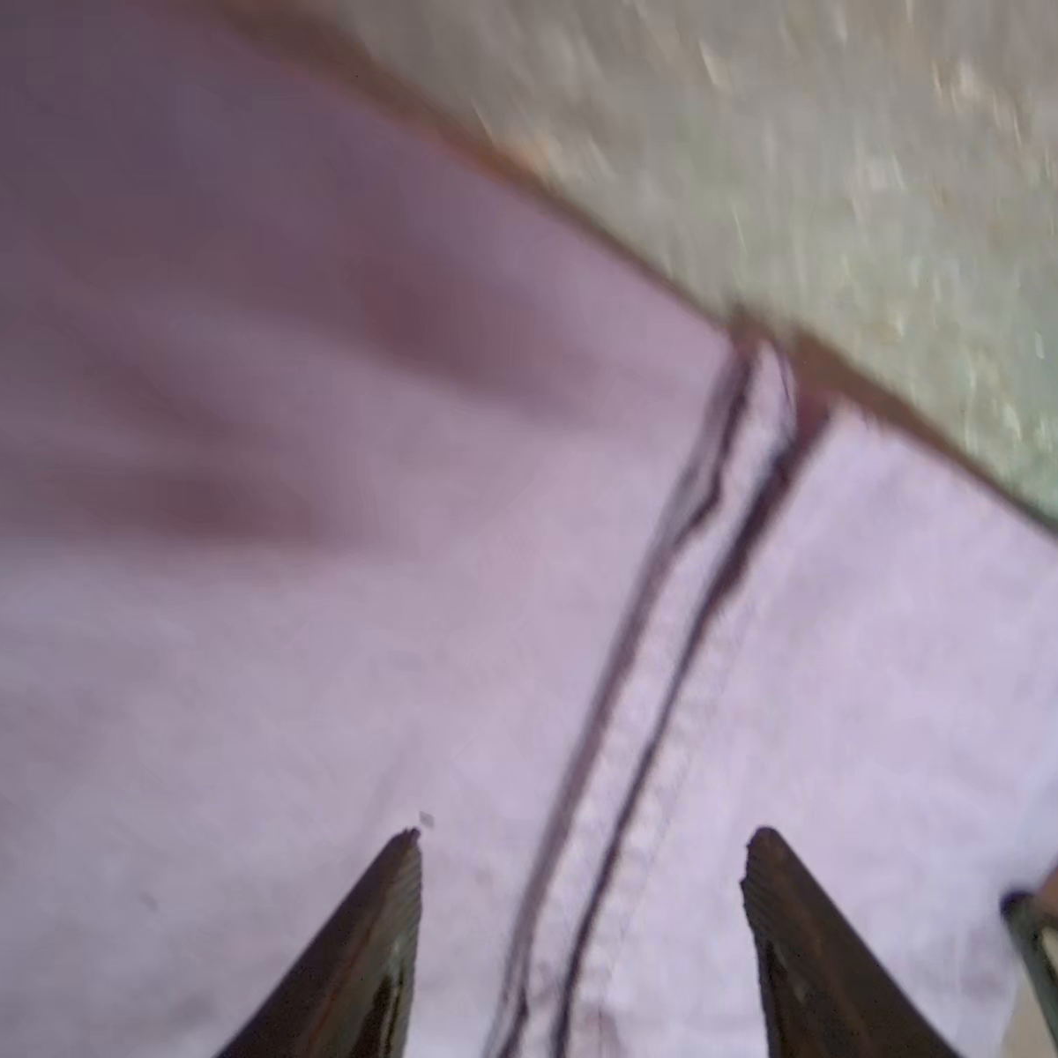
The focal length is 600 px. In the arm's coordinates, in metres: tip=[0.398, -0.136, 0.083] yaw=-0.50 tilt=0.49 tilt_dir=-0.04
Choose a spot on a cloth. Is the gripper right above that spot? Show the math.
Cloth: at (282, 523)
Going straight down, the gripper lands at: (466, 672)
Gap right in the picture ~ -0.038 m
Gap up in the picture ~ 0.041 m
Picture right, in the arm's axes = (cos(yaw), sin(yaw)) = (cos(-0.50), sin(-0.50)) = (0.878, -0.479)
Picture up, in the arm's axes = (-sin(yaw), cos(yaw)) = (0.479, 0.878)
Move = gap right * picture right + gap up * picture up = -0.038 * (0.878, -0.479) + 0.041 * (0.479, 0.878) = (-0.014, 0.054) m
Target = tip + move = (0.398, -0.136) + (-0.014, 0.054) = (0.384, -0.082) m
Distance to move = sqrt((-0.014)**2 + 0.054**2) = 0.056 m
Lined up (within 0.02 m)? 0.056 >= 0.02, so no
